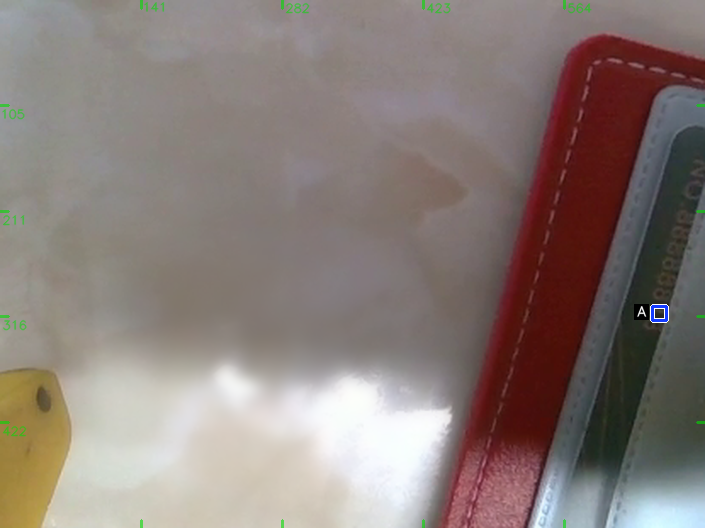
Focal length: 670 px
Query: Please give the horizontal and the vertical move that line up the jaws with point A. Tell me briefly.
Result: Needs 3.9 cm to the right and 0.8 cm up to point at point A.
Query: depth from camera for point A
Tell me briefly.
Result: Estimated at 10.0 cm.
